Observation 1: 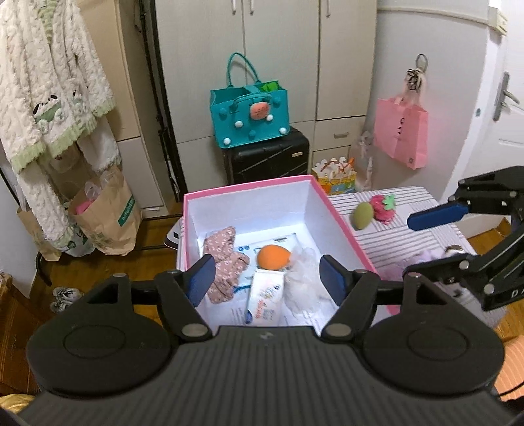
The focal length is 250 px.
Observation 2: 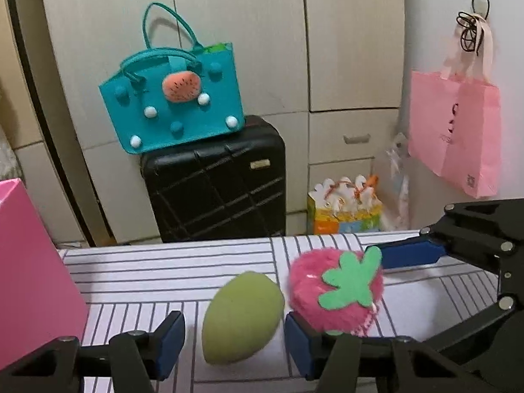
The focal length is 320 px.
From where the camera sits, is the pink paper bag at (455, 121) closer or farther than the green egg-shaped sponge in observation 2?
Farther.
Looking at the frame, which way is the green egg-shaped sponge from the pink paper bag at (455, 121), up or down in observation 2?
Down.
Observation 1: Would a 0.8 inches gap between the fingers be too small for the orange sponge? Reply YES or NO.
YES.
